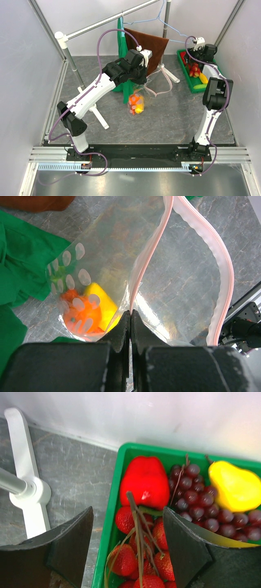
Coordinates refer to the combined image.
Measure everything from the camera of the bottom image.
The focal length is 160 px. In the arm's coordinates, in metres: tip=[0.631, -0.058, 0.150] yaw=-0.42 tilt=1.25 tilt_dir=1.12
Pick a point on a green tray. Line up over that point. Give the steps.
Green tray: pixel (109, 523)
Going straight down, the gripper lands at: (124, 524)
Gap right in the image ≈ -0.020 m
Gap up in the image ≈ 0.003 m
Image right, in the arm's axes = (cos(yaw), sin(yaw)) = (cos(-0.42), sin(-0.42)) = (0.913, -0.408)
Image up, in the arm's axes = (-sin(yaw), cos(yaw)) = (0.408, 0.913)
Move = gap right · image right + gap up · image up = -0.020 · (0.913, -0.408) + 0.003 · (0.408, 0.913) = (-0.017, 0.011) m
Goal = tip + move = (0.631, -0.058) + (-0.017, 0.011) = (0.614, -0.047) m
Length of the move = √((-0.017)² + 0.011²) = 0.02025 m
Lined up before the move (within 0.02 m)? 0.02025 ≥ 0.02, so no
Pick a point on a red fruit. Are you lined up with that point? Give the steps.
Red fruit: pixel (145, 483)
Going straight down, the gripper lands at: (124, 524)
Gap right in the image ≈ 0.028 m
Gap up in the image ≈ 0.055 m
Image right, in the arm's axes = (cos(yaw), sin(yaw)) = (cos(-0.42), sin(-0.42)) = (0.913, -0.408)
Image up, in the arm's axes = (-sin(yaw), cos(yaw)) = (0.408, 0.913)
Move = gap right · image right + gap up · image up = 0.028 · (0.913, -0.408) + 0.055 · (0.408, 0.913) = (0.048, 0.039) m
Goal = tip + move = (0.631, -0.058) + (0.048, 0.039) = (0.679, -0.019) m
Length of the move = √(0.048² + 0.039²) = 0.062 m
Lined up (within 0.02 m)? 0.062 ≥ 0.02, so no
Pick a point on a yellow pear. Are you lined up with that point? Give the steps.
Yellow pear: pixel (234, 488)
Going straight down, the gripper lands at: (124, 524)
Gap right in the image ≈ 0.162 m
Gap up in the image ≈ 0.052 m
Image right, in the arm's axes = (cos(yaw), sin(yaw)) = (cos(-0.42), sin(-0.42)) = (0.913, -0.408)
Image up, in the arm's axes = (-sin(yaw), cos(yaw)) = (0.408, 0.913)
Move = gap right · image right + gap up · image up = 0.162 · (0.913, -0.408) + 0.052 · (0.408, 0.913) = (0.169, -0.019) m
Goal = tip + move = (0.631, -0.058) + (0.169, -0.019) = (0.800, -0.077) m
Length of the move = √(0.169² + (-0.019)²) = 0.170 m
Lined up (within 0.02 m)? 0.170 ≥ 0.02, so no
